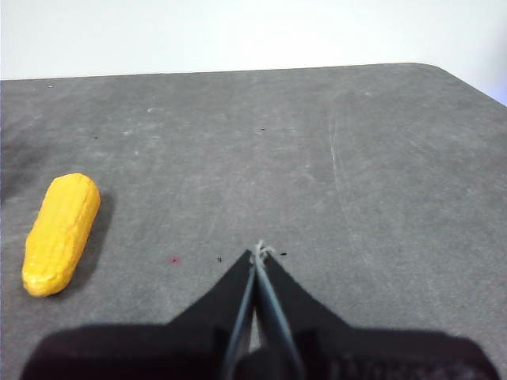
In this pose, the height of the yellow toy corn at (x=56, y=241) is 4 cm.
